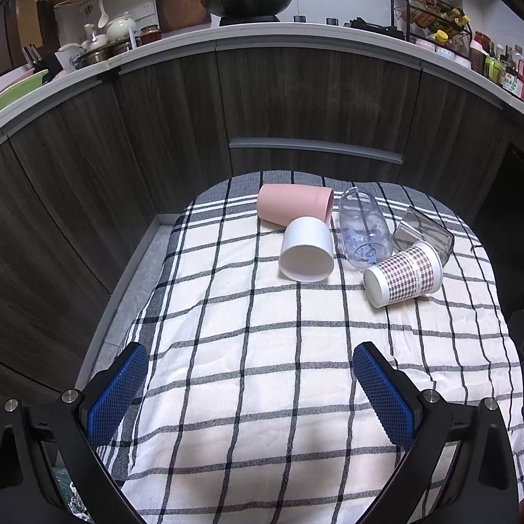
Q1. Exceeds 0.05 m in width: the white paper cup at (x=305, y=259)?
A1. Yes.

Q2. Determine the distance from the black-and-cream checked cloth at (x=252, y=421) to the white paper cup at (x=305, y=259). (in m)
A2. 0.194 m or so.

